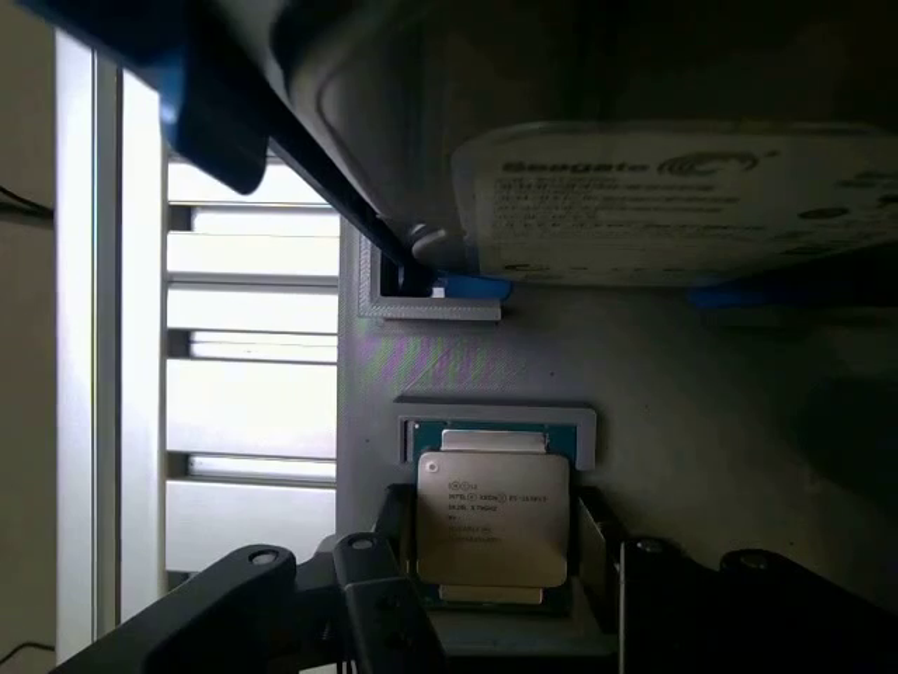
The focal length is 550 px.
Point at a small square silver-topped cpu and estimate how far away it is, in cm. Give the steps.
Position in the image: (494, 511)
Edge pixels: (417, 516), (569, 521)
Span in pixels = √((569 - 417)² + (521 - 516)²) = 152 px
Real span ≈ 4.0 cm
Distance = focal length × real span / span in pixels = 550 × 4.0 / 152 = 14.5 cm
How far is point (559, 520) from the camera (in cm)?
14.5
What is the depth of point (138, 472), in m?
0.17
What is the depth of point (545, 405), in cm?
16.0
